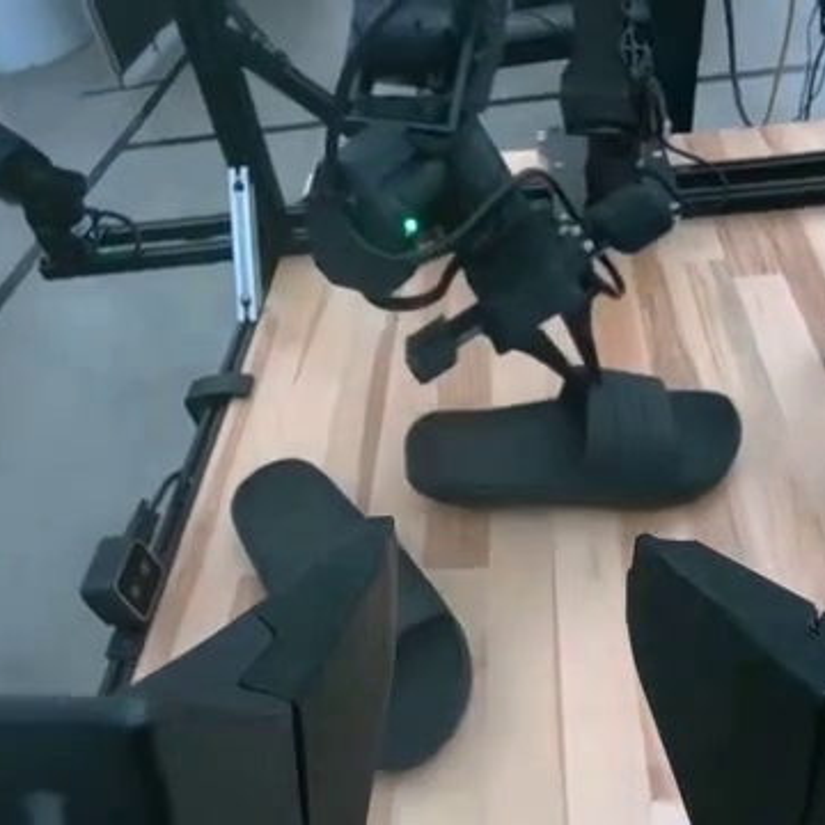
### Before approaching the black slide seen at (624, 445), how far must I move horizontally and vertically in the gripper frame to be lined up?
right: 0.111 m; down: 0.139 m

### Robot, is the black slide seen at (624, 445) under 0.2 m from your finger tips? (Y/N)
N

